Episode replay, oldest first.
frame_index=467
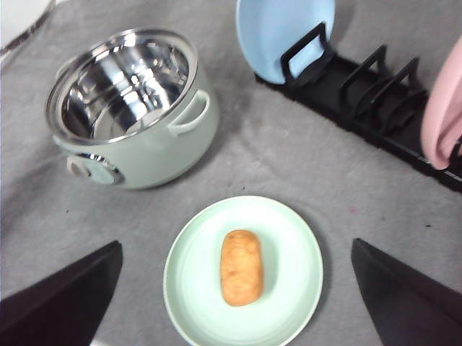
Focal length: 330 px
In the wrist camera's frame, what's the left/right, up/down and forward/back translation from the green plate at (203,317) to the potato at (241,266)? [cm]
Right: 5 centimetres; up: 7 centimetres; back: 2 centimetres
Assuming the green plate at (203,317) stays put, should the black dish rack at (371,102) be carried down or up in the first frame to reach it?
Down
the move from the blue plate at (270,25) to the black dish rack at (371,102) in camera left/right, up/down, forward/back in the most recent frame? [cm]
Right: 13 centimetres; down: 15 centimetres; back: 10 centimetres
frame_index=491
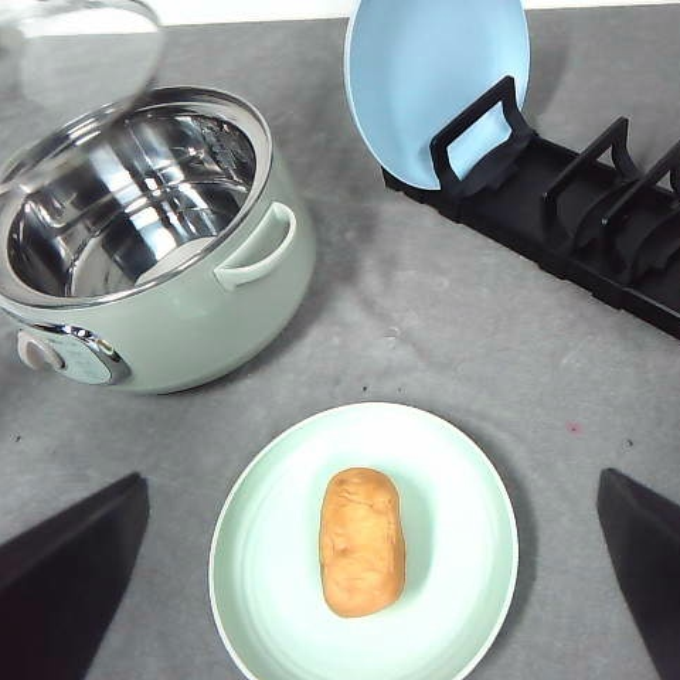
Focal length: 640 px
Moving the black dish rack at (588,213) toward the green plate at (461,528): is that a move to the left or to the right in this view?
Left
